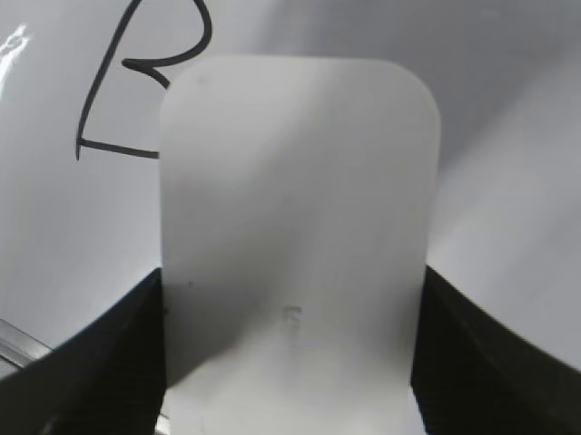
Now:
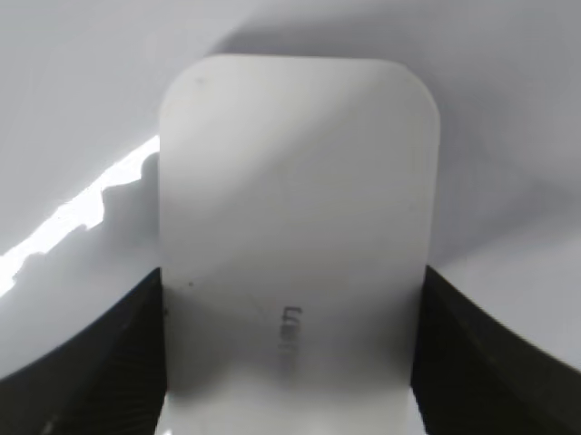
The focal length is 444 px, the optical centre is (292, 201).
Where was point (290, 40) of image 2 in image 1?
out of view
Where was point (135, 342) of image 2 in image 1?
on the gripper
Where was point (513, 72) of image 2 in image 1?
out of view
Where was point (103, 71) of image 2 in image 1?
out of view
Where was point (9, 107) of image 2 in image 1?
out of view
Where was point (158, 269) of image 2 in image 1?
on the gripper
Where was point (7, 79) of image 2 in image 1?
out of view
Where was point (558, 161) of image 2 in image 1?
out of view
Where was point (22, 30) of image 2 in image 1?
out of view
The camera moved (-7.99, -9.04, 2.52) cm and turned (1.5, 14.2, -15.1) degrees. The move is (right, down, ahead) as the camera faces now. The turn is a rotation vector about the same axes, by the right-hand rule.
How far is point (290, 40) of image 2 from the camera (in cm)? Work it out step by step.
Match in image 1: out of view, so can't triangulate
Estimated depth ≈ 12.7 cm
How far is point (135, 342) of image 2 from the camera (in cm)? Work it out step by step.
Match in image 1: it moves with the camera, so can't triangulate
Estimated depth ≈ 8.6 cm
